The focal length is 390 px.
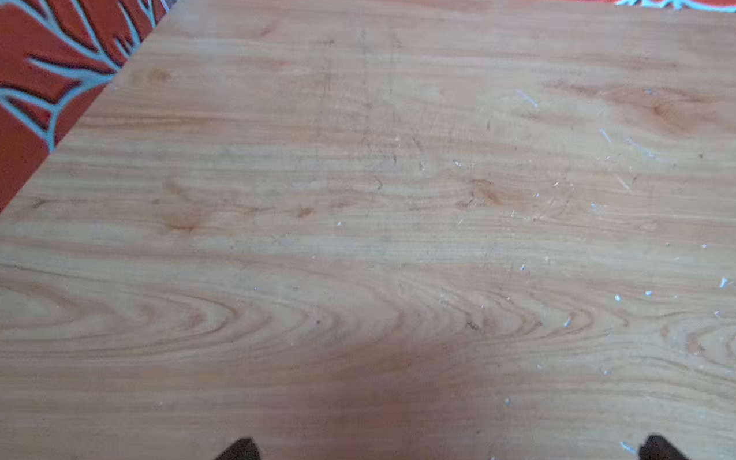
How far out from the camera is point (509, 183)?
244 millimetres

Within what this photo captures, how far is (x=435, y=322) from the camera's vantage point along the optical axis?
20.0 centimetres

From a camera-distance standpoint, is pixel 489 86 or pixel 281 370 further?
pixel 489 86

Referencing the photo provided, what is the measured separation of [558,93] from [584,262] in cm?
14.7

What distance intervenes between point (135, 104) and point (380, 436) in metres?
0.29

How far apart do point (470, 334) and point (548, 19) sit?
30.5cm

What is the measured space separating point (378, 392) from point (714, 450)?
0.506ft

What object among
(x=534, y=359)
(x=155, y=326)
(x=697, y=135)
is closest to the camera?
(x=534, y=359)

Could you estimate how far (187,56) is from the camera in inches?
14.23

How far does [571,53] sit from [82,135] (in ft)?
1.24

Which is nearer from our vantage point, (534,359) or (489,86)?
(534,359)

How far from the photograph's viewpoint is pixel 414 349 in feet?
0.64

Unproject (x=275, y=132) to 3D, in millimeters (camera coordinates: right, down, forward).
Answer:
(-62, -65, 298)

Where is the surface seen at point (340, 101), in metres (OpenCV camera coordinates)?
(-0.018, -0.092, 0.309)

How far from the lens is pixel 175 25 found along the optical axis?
1.276ft

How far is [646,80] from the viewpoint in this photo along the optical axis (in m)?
0.28

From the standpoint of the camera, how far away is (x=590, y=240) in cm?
21.2

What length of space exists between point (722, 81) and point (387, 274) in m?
0.32

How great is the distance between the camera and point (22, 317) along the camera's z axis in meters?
0.24

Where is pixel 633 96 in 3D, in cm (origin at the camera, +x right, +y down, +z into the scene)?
(21.2, -10.0, 27.6)

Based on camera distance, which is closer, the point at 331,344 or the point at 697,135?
the point at 331,344

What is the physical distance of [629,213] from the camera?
0.22m

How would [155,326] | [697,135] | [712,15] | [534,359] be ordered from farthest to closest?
[712,15]
[697,135]
[155,326]
[534,359]
